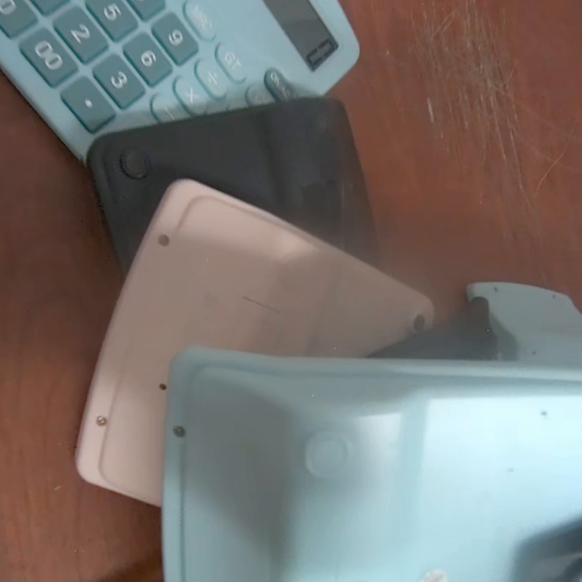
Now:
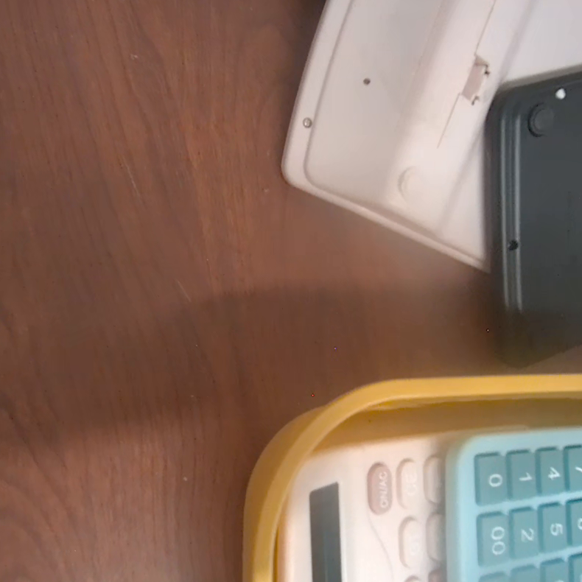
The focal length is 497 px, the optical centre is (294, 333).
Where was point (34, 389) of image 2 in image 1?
out of view
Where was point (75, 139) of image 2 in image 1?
out of view
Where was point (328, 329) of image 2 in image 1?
out of view
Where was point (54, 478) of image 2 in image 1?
out of view
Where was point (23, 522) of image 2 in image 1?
out of view
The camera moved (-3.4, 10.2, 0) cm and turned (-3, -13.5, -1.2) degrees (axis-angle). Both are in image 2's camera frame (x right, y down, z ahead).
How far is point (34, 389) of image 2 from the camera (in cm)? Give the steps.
In image 1: out of view, so can't triangulate
Depth by eye ≈ 18.1 cm
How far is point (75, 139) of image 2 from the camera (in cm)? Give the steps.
In image 1: out of view, so can't triangulate
Depth by eye ≈ 19.2 cm
